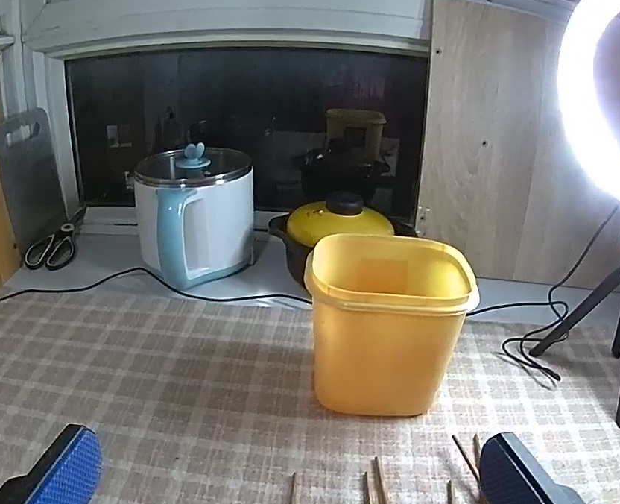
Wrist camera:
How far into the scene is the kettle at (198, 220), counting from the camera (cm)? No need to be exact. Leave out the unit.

57

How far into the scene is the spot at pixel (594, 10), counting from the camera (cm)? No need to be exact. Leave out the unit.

34

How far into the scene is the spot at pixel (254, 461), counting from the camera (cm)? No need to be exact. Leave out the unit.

36

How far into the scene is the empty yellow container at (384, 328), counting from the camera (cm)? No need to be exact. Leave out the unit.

36

